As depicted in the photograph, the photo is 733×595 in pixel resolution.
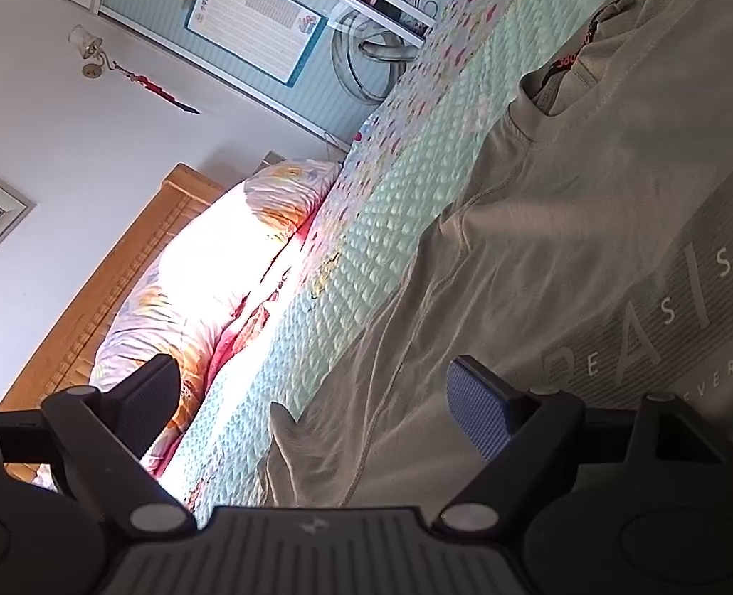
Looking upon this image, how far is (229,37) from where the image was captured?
7.344 feet

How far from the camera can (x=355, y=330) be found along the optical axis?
0.385 meters

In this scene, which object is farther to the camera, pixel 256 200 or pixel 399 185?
pixel 256 200

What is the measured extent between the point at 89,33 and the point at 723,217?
256.1 centimetres

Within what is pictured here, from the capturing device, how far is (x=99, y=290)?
1.493m

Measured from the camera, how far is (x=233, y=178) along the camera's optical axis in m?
2.180

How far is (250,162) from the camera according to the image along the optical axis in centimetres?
228.2

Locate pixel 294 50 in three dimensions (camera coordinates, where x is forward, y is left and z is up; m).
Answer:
(2.229, 0.318, 1.122)

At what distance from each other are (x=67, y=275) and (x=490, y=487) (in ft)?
6.130

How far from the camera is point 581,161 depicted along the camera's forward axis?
17.7 cm

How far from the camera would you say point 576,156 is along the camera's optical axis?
0.183m

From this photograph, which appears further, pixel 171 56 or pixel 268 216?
pixel 171 56

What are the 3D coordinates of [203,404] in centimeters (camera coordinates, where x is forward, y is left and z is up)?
(104.8, 32.9, -22.7)

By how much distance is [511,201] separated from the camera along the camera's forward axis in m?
0.220

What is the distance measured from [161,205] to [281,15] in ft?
3.469

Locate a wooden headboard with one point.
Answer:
[103,315]

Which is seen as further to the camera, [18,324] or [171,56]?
[171,56]

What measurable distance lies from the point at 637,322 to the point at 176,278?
1.208 meters
